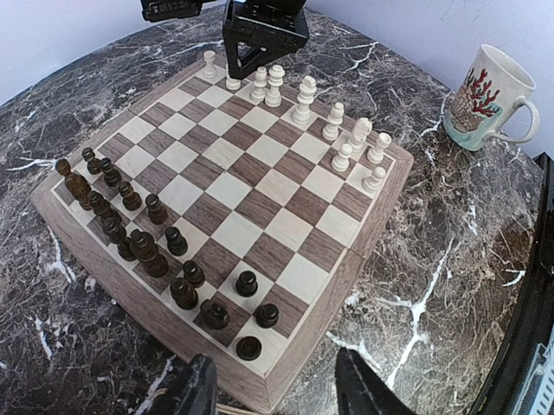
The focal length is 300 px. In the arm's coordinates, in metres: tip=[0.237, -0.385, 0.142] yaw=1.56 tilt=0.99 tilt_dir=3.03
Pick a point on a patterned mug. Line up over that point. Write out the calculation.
Patterned mug: pixel (485, 99)
Going straight down, the gripper lands at: (254, 372)
Gap right in the image ≈ 0.282 m
Gap up in the image ≈ 0.269 m
Image right, in the arm's axes = (cos(yaw), sin(yaw)) = (cos(1.56), sin(1.56)) = (0.011, 1.000)
Image up, in the arm's axes = (-sin(yaw), cos(yaw)) = (-1.000, 0.011)
Move = gap right × image right + gap up × image up = 0.282 × (0.011, 1.000) + 0.269 × (-1.000, 0.011) = (-0.266, 0.285) m
Goal = tip + move = (0.237, -0.385) + (-0.266, 0.285) = (-0.029, -0.100) m
Length of the move = √((-0.266)² + 0.285²) = 0.390 m
Already lined up (within 0.02 m)? 0.390 ≥ 0.02, so no
